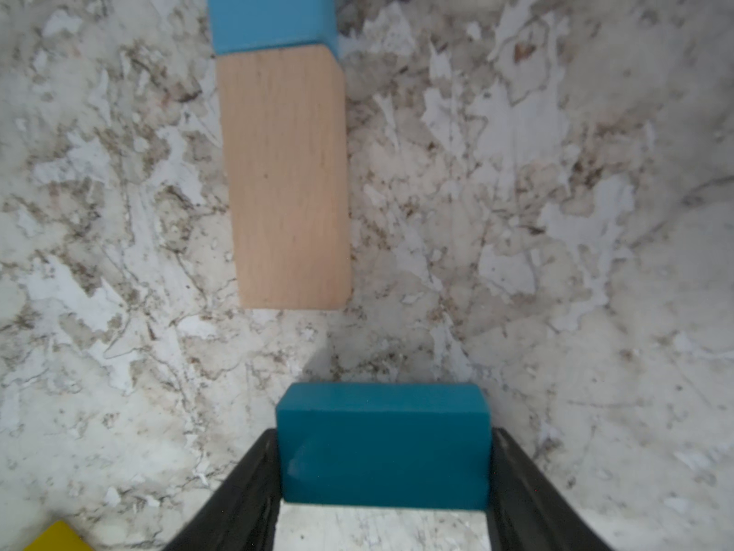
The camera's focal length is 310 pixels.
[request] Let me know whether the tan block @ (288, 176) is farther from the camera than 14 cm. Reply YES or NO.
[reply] NO
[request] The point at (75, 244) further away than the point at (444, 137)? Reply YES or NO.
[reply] YES
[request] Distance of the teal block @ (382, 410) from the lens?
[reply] About 8.1 cm
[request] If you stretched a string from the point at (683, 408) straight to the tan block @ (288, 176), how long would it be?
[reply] About 12.6 cm
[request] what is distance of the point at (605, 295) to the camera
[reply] About 8.4 cm
